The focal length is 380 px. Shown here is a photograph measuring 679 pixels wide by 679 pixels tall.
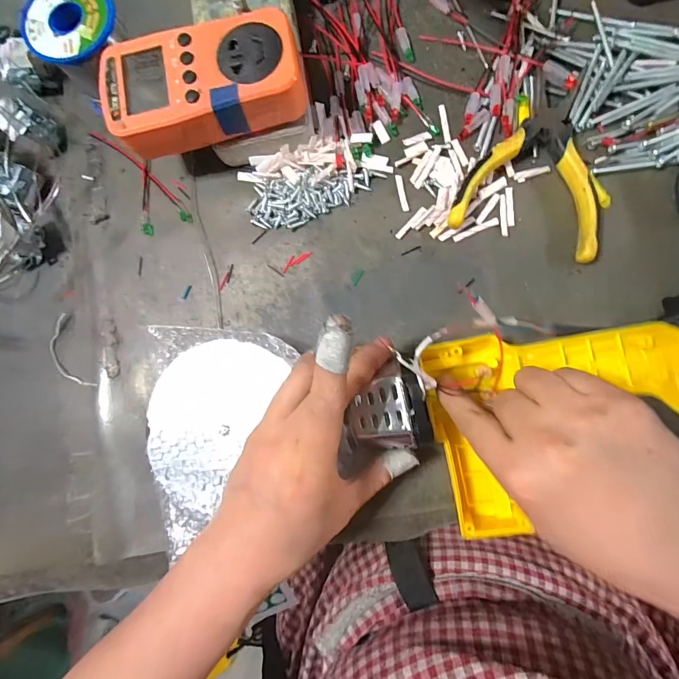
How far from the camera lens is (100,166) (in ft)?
1.01

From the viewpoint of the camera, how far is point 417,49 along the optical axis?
0.937 ft

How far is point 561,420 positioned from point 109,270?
0.32 m

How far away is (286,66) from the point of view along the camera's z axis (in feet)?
0.73

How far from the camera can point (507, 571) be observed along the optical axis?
11.49 inches

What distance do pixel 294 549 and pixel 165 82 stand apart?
28.7 cm

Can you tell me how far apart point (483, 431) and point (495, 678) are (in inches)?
5.19

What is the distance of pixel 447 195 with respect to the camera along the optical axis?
26.7 centimetres

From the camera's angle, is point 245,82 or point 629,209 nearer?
point 245,82

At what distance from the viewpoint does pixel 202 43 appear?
231 mm

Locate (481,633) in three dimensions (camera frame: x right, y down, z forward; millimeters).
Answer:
(89, 183, 241)

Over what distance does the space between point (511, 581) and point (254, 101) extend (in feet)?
1.25

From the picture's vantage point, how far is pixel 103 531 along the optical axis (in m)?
0.27

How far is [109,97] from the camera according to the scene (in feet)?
0.78

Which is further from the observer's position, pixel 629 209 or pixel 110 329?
pixel 110 329

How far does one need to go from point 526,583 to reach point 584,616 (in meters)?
0.04

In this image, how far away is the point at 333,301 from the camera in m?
0.28

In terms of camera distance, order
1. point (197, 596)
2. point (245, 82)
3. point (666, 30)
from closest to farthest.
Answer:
point (197, 596), point (245, 82), point (666, 30)

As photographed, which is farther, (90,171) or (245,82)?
(90,171)

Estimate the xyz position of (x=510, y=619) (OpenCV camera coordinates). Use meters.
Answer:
(0.110, 0.179, 0.248)

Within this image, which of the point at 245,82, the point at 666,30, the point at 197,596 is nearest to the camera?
the point at 197,596

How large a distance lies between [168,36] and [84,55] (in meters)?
0.07

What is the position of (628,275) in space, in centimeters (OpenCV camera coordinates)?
(19.8, -4.5, 25.2)
